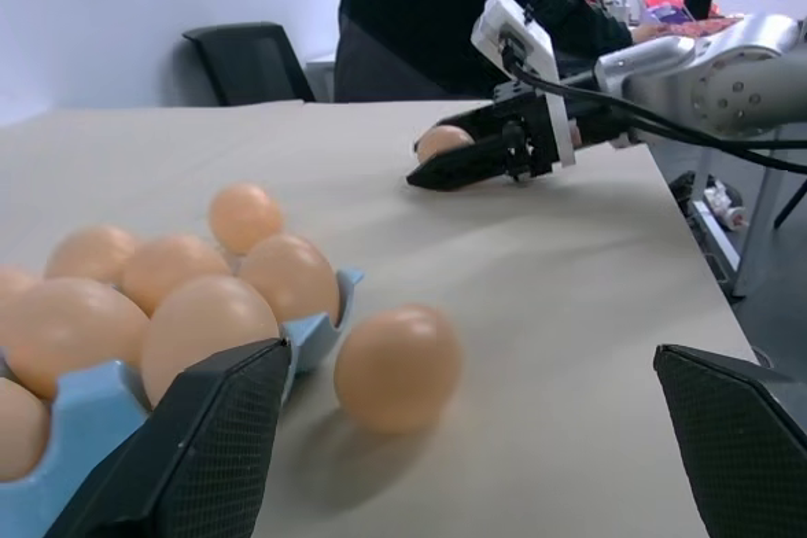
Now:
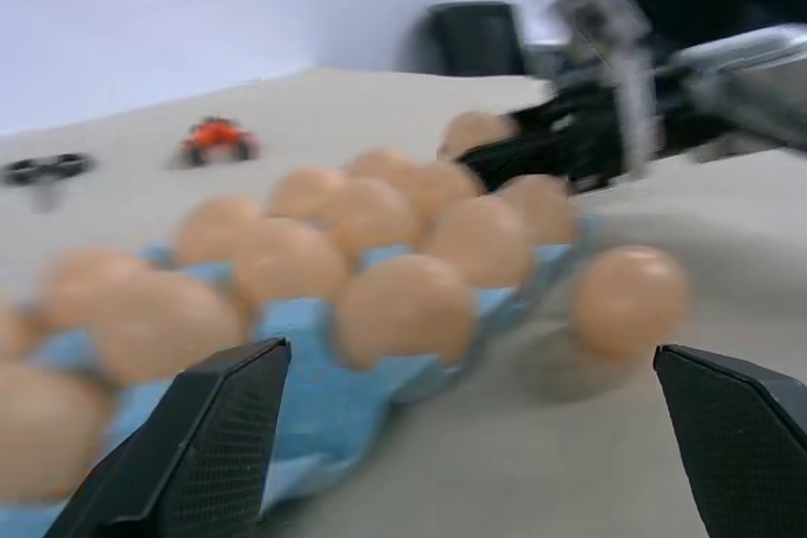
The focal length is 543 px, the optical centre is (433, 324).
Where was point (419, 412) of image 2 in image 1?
out of view
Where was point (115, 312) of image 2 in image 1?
out of view
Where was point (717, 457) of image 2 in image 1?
on the gripper
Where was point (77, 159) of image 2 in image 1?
out of view
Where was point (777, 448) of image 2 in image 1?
on the gripper
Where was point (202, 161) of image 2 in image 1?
out of view
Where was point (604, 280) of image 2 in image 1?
[368, 354]
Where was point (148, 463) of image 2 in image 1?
on the gripper
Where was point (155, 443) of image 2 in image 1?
on the gripper
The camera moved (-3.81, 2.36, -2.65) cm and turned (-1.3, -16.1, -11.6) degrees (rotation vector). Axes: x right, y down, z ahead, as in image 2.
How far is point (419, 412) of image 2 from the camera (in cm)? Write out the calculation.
In image 1: out of view, so can't triangulate
Depth by eye ≈ 20.6 cm
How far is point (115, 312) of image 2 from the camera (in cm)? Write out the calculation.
In image 1: out of view, so can't triangulate
Depth by eye ≈ 15.8 cm
